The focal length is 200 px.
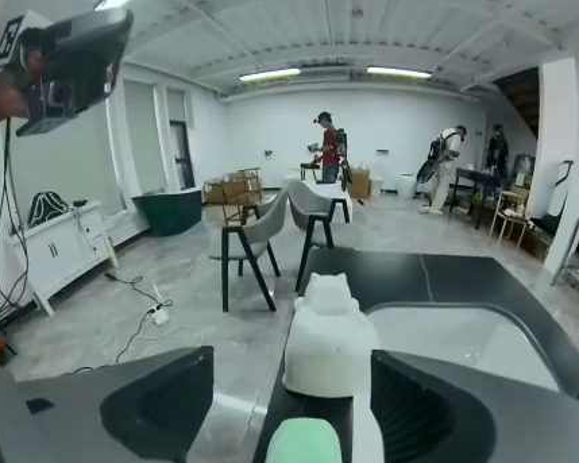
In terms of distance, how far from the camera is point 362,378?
156mm

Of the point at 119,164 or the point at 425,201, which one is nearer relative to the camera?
the point at 119,164

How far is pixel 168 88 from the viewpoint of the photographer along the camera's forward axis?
3328 millimetres

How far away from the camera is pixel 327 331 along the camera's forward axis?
0.159m

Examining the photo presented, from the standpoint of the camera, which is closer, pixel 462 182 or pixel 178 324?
pixel 178 324

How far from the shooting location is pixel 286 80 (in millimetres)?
4286

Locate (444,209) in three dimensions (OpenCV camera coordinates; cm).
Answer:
(326.5, -52.0, 368.8)

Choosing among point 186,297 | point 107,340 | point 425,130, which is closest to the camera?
point 107,340

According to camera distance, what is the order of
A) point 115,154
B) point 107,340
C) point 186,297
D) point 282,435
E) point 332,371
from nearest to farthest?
1. point 282,435
2. point 332,371
3. point 107,340
4. point 186,297
5. point 115,154

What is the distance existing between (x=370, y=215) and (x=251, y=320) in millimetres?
2799

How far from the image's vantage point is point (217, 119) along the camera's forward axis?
4858mm

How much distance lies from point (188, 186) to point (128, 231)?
6.887 ft

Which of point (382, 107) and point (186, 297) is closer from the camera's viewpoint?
point (186, 297)

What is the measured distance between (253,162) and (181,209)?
3.205m

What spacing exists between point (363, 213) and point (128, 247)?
379.6 cm

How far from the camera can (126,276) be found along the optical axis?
181.2 cm

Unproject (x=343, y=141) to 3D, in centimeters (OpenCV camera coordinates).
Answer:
(83.8, -142.6, 302.7)

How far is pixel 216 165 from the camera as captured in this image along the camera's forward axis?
502.4cm

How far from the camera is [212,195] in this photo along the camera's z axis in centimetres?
444.5

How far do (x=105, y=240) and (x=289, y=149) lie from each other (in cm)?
455.6

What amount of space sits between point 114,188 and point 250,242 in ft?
9.724

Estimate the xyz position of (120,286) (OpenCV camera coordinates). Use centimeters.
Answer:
(-168.6, 51.4, 162.2)

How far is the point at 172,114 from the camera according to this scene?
3.616 meters
